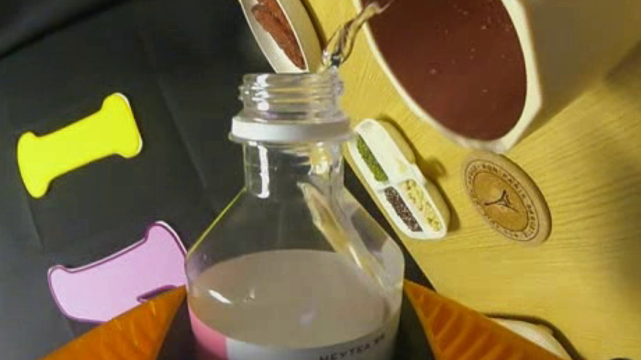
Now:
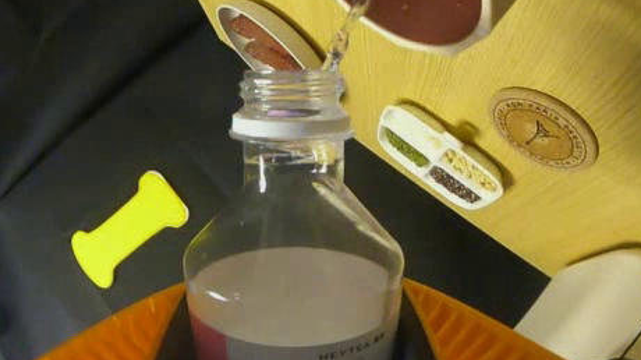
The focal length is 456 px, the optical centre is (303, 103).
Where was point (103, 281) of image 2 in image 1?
[37, 190]
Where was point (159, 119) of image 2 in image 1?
[144, 44]
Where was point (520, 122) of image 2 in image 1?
[488, 184]
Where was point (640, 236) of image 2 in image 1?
[550, 317]
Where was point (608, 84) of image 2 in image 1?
[585, 187]
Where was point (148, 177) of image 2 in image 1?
[114, 98]
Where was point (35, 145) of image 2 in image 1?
[15, 38]
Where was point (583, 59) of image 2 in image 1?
[573, 157]
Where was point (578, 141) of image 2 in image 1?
[534, 222]
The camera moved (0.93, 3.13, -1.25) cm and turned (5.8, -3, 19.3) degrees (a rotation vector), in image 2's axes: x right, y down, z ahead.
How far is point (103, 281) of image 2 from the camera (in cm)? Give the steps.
Match in image 1: (37, 190)
Lens distortion: too large to triangulate
Depth by eye ≈ 81.6 cm
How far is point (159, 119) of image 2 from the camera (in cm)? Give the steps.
Match in image 1: (144, 44)
Lens distortion: too large to triangulate
Depth by eye ≈ 100.0 cm
